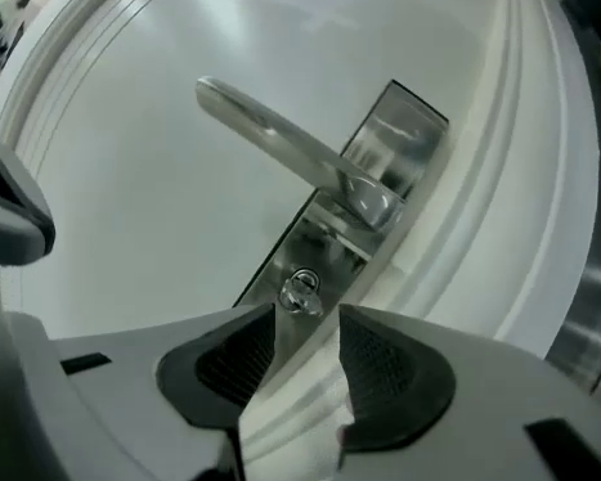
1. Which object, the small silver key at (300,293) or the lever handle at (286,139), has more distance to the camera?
the small silver key
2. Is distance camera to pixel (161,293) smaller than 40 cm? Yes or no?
yes
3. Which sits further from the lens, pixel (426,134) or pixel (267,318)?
pixel (426,134)
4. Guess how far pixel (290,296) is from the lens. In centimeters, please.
around 15.8 cm
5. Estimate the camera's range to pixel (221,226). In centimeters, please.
around 16.3 cm
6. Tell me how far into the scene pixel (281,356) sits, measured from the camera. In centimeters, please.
around 16.5 cm
